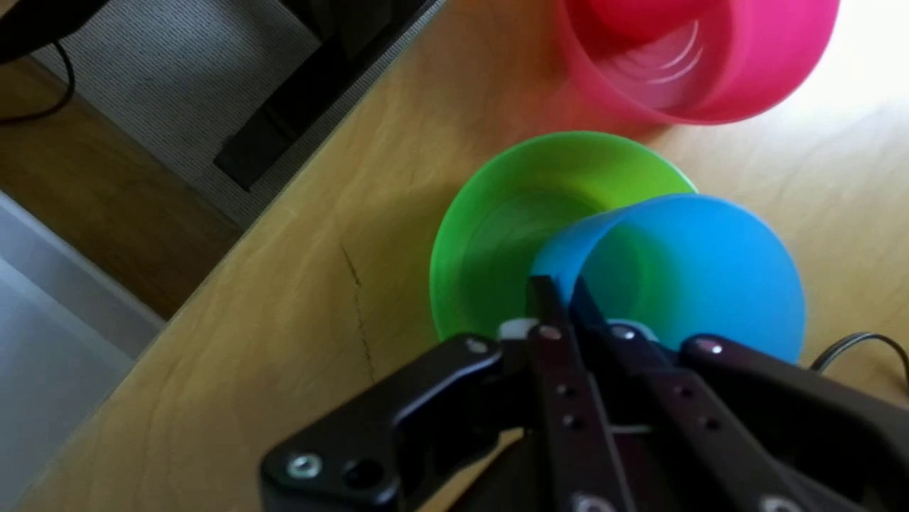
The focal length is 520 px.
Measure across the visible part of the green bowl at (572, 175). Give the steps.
Actual size ≈ 10.0 cm
Opposite edges: (430, 293), (638, 143)
Size in pixels = √((638 − 430)² + (293 − 143)²) = 256 px
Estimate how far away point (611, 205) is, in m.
0.25
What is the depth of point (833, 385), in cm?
10.6
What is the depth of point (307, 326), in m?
0.24
